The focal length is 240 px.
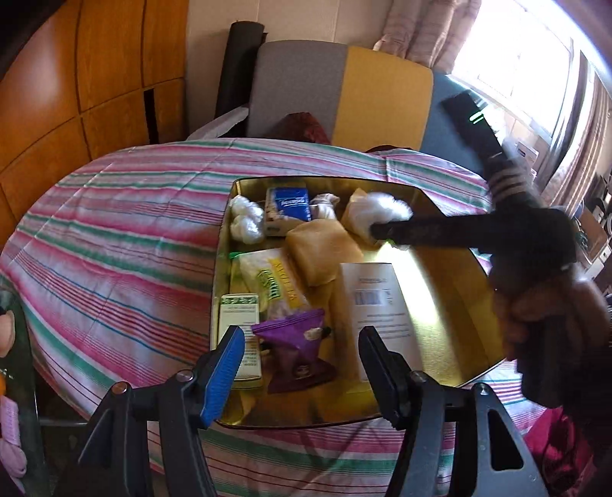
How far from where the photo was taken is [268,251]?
0.233 metres

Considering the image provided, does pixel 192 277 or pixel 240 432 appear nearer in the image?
pixel 240 432

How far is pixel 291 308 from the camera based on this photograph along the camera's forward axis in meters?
0.189

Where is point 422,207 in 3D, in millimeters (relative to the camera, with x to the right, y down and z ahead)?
(181, -89, 313)

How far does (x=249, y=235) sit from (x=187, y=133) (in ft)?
4.317

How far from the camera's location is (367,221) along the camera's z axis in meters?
0.262

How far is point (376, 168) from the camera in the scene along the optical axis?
458mm

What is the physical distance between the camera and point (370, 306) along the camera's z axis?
16.7 centimetres

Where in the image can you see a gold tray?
(440, 214)

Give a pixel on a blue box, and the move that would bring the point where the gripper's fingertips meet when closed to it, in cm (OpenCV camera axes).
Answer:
[289,207], offset (-1.4, -10.5, 13.9)

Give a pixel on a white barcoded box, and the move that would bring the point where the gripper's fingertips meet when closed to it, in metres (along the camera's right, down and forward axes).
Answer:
(375, 302), offset (0.056, -0.008, 0.038)

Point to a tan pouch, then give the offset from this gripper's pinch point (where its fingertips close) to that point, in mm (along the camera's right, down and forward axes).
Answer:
[325,249], offset (24, -52, 93)

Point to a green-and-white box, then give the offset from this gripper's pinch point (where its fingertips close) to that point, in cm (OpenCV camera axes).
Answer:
(239, 317), offset (-4.7, 0.4, 4.4)

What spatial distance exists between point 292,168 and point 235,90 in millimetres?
789

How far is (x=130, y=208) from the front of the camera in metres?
0.307

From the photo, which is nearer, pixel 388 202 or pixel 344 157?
pixel 388 202

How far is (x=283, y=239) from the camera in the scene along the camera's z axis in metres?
0.274

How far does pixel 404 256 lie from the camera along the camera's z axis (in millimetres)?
287

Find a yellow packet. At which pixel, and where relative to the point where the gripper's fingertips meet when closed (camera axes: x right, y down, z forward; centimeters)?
[275,283], offset (-2.1, -2.0, 7.1)

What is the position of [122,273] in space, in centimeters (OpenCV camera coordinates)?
(-21.5, 0.8, 22.5)

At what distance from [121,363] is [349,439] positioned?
21.0 centimetres

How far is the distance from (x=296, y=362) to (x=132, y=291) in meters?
0.196

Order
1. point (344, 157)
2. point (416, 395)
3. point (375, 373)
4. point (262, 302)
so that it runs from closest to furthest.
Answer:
point (416, 395) → point (375, 373) → point (262, 302) → point (344, 157)
